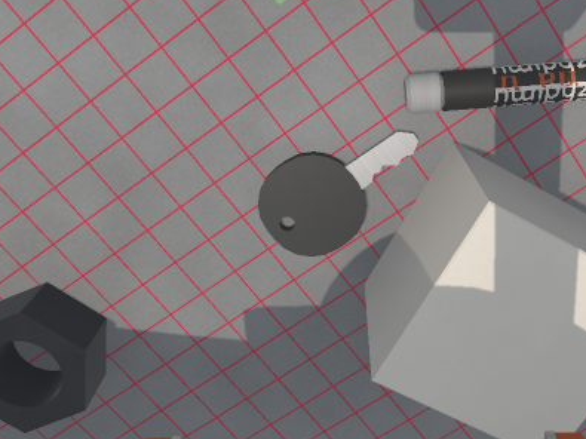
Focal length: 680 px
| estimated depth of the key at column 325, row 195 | 175mm. |
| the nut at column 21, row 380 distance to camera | 196mm. |
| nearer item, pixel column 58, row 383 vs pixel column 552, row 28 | Pixel column 552, row 28. |
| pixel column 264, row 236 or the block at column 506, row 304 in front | The block at column 506, row 304. |
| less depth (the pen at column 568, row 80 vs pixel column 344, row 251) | The pen at column 568, row 80. |
